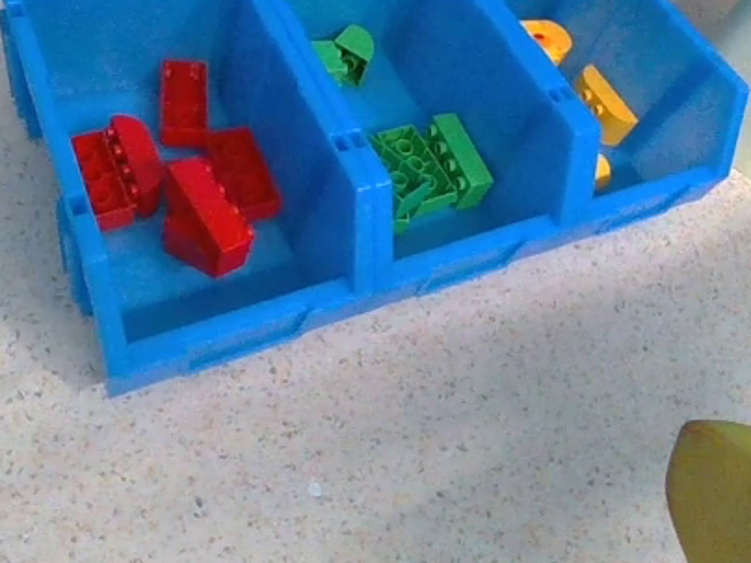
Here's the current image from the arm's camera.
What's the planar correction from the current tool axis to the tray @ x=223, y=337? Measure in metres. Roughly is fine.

0.04 metres to the left; 0.17 metres down

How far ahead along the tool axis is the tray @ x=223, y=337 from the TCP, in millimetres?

~235 millimetres

